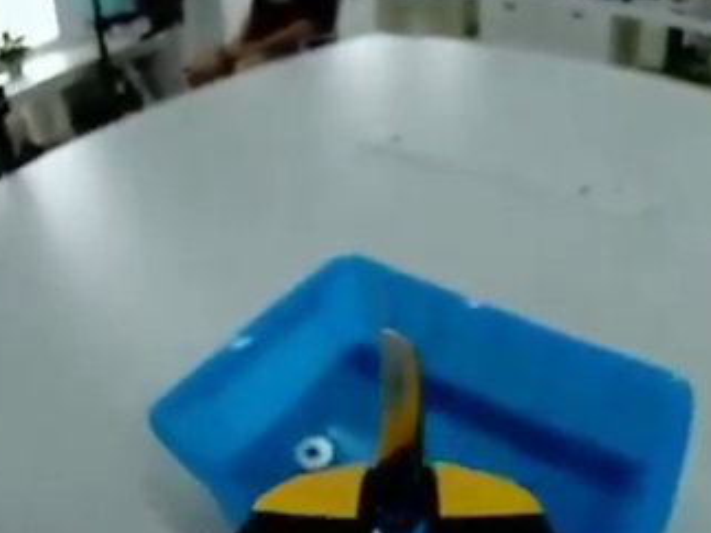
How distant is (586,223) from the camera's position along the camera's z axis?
1.057 feet

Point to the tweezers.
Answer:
(395, 388)

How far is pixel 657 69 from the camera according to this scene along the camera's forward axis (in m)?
3.148

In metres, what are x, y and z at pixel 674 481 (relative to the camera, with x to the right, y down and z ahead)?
(0.099, 0.071, 0.111)

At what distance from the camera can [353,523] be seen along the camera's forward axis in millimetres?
77

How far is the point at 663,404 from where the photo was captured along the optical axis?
5.68 inches

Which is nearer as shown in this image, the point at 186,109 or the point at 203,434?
the point at 203,434

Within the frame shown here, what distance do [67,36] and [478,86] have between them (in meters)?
3.934

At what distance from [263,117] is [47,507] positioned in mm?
507

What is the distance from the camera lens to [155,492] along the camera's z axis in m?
0.184

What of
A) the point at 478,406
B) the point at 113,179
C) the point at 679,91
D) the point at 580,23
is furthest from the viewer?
the point at 580,23

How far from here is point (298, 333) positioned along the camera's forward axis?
21.0cm

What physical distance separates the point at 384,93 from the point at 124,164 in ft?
1.170

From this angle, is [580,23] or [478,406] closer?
[478,406]

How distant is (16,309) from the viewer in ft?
0.977

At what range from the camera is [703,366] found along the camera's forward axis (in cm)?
20.1

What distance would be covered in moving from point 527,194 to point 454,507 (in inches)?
12.64

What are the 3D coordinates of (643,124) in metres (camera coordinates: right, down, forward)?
(0.356, -0.173, 0.480)
